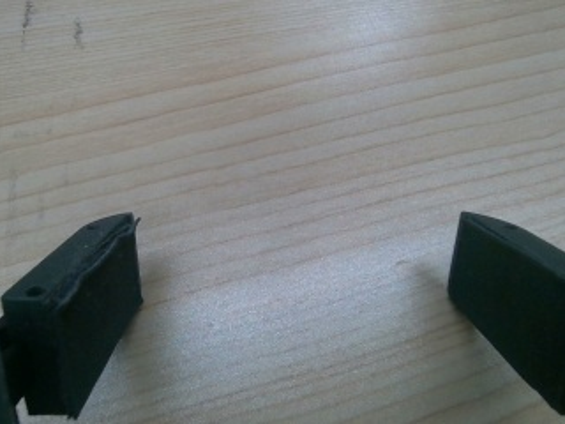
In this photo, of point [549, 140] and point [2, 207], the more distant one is point [549, 140].
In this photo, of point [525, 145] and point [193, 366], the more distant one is point [525, 145].
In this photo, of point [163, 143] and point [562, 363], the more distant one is point [163, 143].
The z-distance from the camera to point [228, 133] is 0.128 m.
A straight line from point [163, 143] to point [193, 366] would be 0.070 m long.
